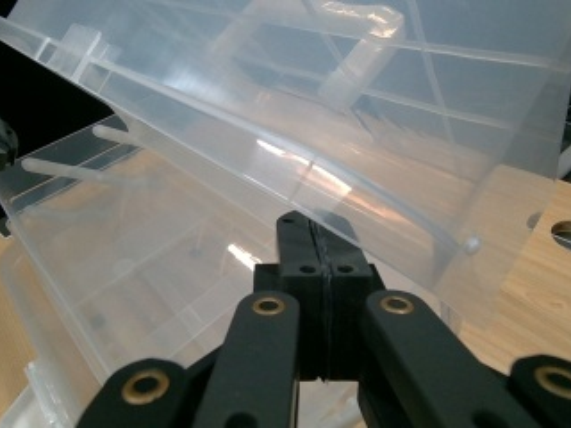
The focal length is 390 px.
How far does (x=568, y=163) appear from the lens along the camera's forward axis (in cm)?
145.5

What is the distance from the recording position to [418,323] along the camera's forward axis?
0.210 ft

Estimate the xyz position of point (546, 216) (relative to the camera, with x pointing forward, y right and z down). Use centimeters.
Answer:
(42.0, 28.1, 0.3)

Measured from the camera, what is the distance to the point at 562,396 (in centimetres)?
5.0

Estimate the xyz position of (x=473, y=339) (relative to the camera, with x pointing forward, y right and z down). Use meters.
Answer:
(0.324, 0.156, 0.105)

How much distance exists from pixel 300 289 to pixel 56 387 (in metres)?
0.224

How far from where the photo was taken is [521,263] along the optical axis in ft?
1.241

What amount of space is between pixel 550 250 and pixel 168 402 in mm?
435

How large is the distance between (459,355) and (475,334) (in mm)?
314

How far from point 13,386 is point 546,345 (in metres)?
0.457

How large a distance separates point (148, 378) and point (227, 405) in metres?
0.014

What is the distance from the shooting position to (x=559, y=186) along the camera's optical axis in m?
0.455

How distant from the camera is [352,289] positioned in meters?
0.077

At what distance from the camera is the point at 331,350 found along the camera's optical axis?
0.078 meters

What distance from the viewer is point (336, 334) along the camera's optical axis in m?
0.078

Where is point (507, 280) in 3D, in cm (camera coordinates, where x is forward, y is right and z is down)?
(36.5, 20.7, 6.3)

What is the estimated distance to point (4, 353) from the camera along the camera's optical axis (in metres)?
0.364

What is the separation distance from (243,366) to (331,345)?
2.8 cm
